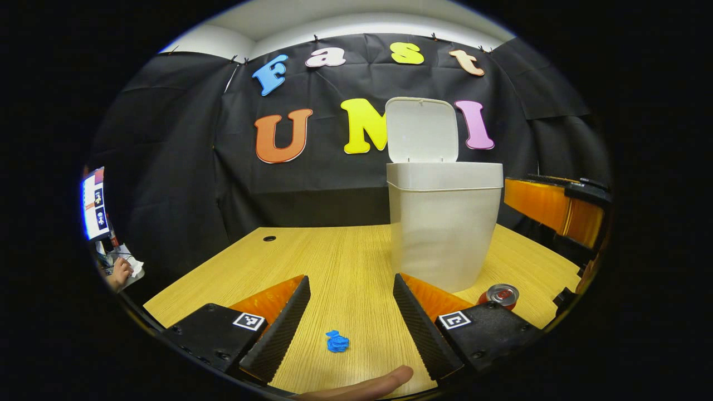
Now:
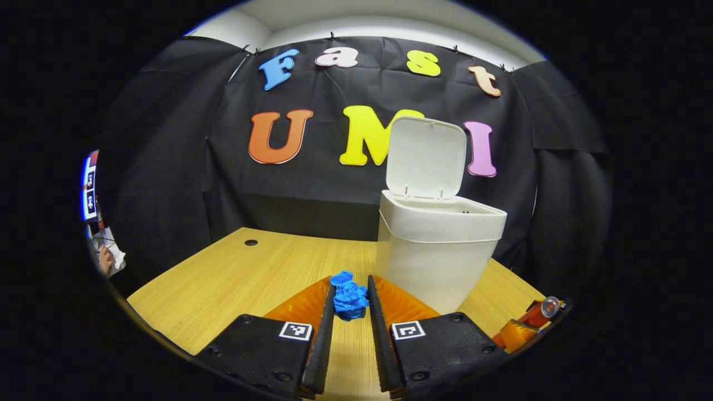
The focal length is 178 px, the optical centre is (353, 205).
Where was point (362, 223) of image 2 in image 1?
[374, 206]
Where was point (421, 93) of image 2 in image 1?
[409, 80]
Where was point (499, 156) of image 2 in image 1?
[494, 129]
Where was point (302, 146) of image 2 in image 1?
[307, 142]
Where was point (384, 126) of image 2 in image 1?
[381, 114]
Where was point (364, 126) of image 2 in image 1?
[362, 117]
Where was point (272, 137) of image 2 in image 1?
[277, 138]
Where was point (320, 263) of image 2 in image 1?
[339, 247]
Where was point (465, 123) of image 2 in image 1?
[456, 103]
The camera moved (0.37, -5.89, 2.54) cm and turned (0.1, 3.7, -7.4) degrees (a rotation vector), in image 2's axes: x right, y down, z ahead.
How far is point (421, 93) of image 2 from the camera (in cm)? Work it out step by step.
Same point in image 1: (409, 80)
Lens distortion: too large to triangulate
Estimated depth ~ 62.6 cm
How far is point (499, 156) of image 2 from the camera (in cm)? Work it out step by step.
Same point in image 1: (494, 129)
Lens distortion: too large to triangulate
Estimated depth ~ 59.4 cm
